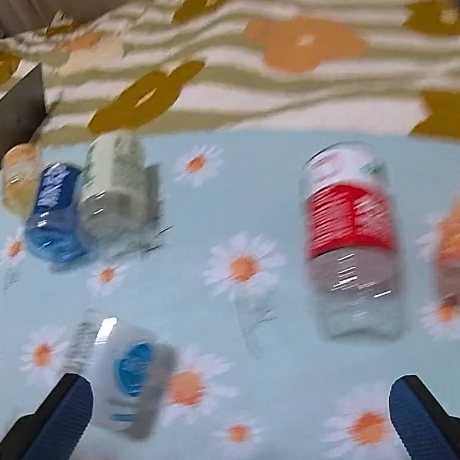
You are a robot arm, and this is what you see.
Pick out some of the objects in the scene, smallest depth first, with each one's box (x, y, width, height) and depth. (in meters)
1. white plastic container: [302, 143, 101, 195]; 0.213 m
2. white plastic container: [64, 310, 112, 121]; 0.223 m
3. blue plastic bottle: [25, 163, 63, 102]; 0.294 m
4. small orange bottle: [2, 143, 40, 77]; 0.356 m

